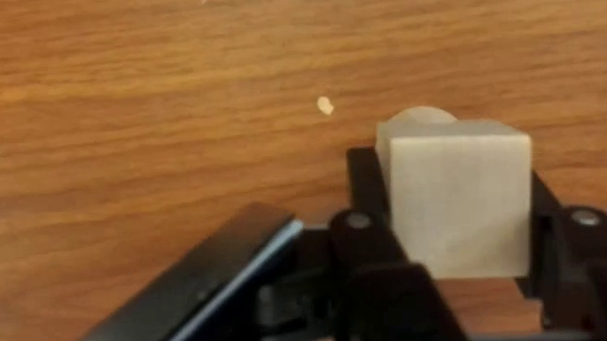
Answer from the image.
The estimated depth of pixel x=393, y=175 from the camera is 146mm.
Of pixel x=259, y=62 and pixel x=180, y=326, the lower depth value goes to pixel x=180, y=326.
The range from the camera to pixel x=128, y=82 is 213mm.
